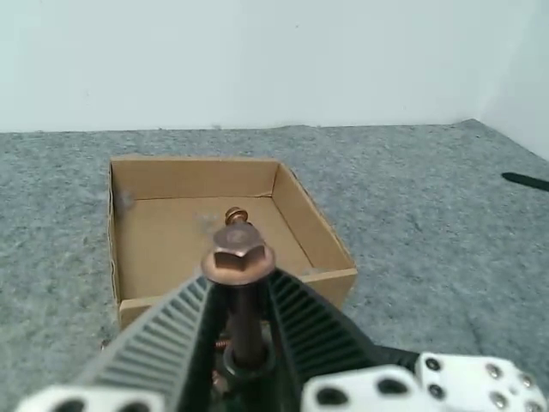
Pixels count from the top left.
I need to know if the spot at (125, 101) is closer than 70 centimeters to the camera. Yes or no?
Yes.

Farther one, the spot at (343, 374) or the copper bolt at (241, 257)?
The copper bolt at (241, 257).

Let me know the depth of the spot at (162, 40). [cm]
48.1 centimeters.

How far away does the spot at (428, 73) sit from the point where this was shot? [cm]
66.3 centimeters.

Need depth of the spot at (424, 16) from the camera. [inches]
23.1 inches.

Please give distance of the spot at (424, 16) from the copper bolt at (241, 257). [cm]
61.4 centimeters.

